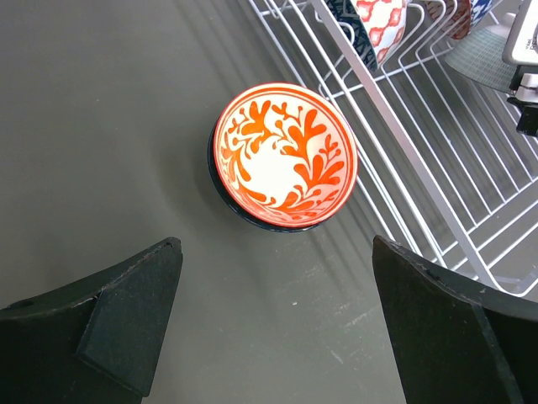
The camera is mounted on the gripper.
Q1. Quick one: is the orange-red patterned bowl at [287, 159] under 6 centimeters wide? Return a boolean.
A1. false

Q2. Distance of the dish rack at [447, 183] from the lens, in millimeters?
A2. approx. 378 millimeters

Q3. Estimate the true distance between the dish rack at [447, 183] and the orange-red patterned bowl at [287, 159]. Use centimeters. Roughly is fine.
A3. approx. 21 centimeters

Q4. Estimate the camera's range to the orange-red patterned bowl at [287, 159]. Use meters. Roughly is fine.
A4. approx. 0.30 meters

